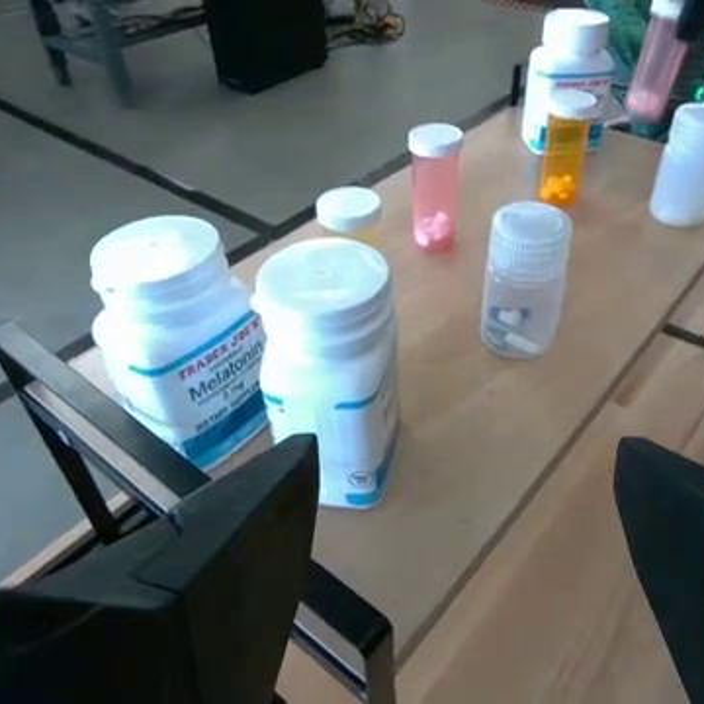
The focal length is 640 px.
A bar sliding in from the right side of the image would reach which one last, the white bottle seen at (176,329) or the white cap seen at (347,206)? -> the white bottle
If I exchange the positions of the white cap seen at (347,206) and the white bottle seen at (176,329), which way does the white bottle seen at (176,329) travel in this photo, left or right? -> right
